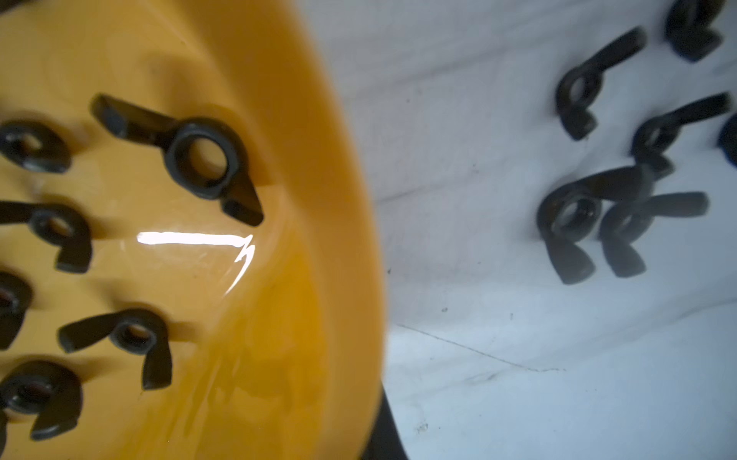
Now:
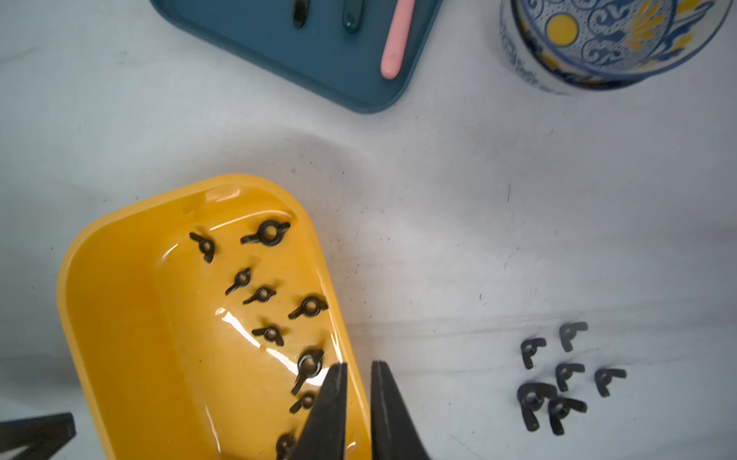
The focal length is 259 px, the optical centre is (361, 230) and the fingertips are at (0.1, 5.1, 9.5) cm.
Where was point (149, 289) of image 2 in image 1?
out of view
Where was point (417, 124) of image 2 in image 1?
out of view
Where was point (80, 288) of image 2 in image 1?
out of view
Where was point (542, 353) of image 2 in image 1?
[612, 89]
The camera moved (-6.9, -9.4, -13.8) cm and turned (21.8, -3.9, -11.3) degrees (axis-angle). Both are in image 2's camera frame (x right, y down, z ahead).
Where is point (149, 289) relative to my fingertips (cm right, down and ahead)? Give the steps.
Same point in image 1: out of view, so can't triangulate
Estimated depth: about 21.2 cm
Right of the camera: about -17.5 cm
Down from the camera: about 4.5 cm
Offset = (right, down, depth) - fingertips = (-17.5, 4.5, 21.2) - (0.1, 5.1, 9.5) = (-17.6, -0.6, 11.7) cm
Between the fingers? no
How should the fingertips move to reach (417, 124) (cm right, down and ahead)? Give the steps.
Same point in image 1: out of view, so can't triangulate
Estimated depth: about 21.6 cm
Right of the camera: about 4.7 cm
Down from the camera: about -8.3 cm
Offset = (right, down, depth) - fingertips = (4.7, -8.3, 21.6) - (0.1, 5.1, 9.5) = (4.6, -13.4, 12.1) cm
Between the fingers? no
